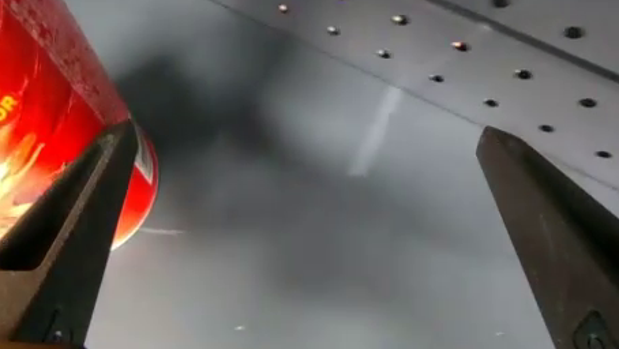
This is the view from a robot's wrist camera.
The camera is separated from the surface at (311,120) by 8.8 in.
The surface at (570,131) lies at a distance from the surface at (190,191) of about 7.0 in.
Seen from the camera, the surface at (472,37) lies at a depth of 7.4 in.
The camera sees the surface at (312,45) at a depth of 8.9 in.
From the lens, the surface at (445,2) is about 7.0 in away.
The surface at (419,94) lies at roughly 9.0 in from the camera.
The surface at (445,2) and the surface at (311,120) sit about 3.2 in from each other.
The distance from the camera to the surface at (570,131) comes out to 8.4 in.
